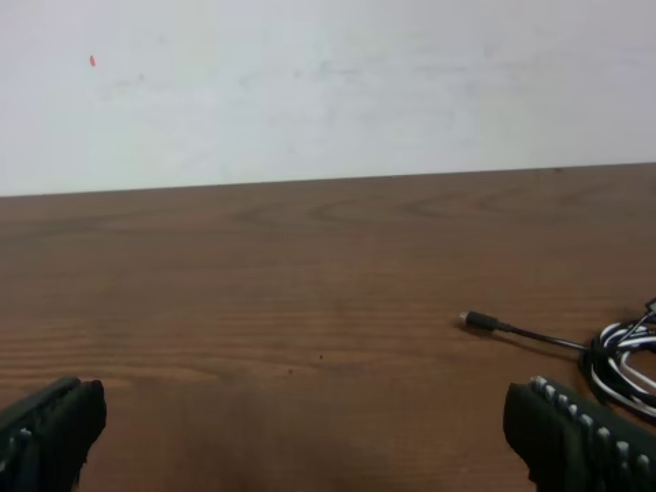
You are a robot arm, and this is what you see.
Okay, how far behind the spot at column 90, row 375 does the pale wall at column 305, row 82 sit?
241 mm

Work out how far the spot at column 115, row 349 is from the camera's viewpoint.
333 mm

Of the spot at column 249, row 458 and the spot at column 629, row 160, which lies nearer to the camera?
the spot at column 249, row 458

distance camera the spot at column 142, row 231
490 mm

